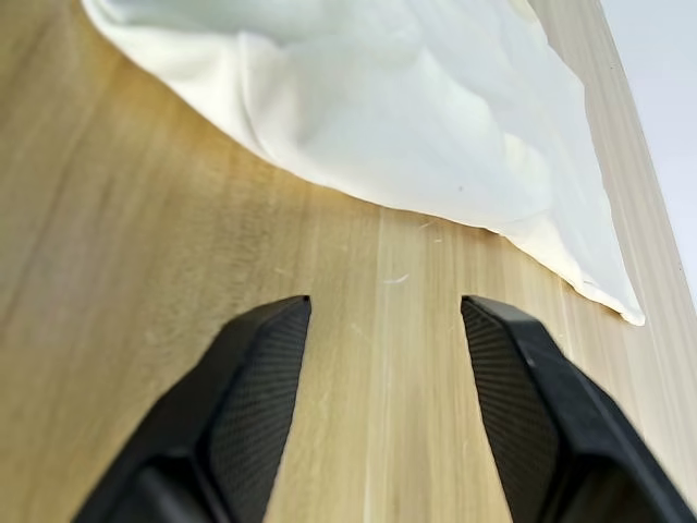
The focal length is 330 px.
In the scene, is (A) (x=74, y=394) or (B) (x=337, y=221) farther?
(B) (x=337, y=221)

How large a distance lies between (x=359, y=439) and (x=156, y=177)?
118mm

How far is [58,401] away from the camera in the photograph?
0.281ft

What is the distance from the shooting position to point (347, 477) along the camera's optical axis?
12.4cm

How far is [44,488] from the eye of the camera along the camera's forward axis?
0.08 metres

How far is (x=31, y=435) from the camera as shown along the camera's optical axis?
8.3 cm

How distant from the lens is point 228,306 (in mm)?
108

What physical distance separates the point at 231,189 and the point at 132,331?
5.5 centimetres

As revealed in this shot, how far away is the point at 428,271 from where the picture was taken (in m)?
0.17

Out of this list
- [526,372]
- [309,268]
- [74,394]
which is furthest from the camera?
[309,268]

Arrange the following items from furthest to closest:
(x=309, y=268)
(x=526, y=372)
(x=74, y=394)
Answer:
(x=309, y=268), (x=74, y=394), (x=526, y=372)

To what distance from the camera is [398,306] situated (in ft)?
0.51

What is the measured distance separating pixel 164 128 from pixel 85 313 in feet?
0.20

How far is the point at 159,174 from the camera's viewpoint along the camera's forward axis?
105 millimetres

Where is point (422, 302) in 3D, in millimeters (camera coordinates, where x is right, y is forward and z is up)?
(33, 167, -11)

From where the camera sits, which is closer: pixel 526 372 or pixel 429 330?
pixel 526 372

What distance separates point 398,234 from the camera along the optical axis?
0.17 m

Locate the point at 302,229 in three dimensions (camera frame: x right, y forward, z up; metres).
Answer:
(-0.021, 0.131, 0.020)

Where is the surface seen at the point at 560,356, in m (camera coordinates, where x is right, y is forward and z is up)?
(0.039, 0.063, -0.015)

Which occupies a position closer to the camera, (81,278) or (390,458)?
(81,278)

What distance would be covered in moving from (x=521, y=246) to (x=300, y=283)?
179mm

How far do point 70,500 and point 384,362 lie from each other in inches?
4.29

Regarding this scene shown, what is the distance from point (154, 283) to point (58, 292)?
0.072 ft
